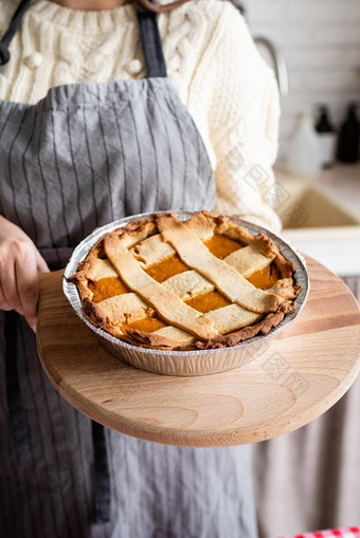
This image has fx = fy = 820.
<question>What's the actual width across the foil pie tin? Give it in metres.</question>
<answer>0.219 m</answer>
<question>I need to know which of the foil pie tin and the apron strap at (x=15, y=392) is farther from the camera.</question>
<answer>the apron strap</answer>
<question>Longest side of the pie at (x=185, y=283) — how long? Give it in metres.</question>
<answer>0.244 m</answer>
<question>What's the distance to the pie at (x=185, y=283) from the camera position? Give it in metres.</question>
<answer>0.877 m</answer>
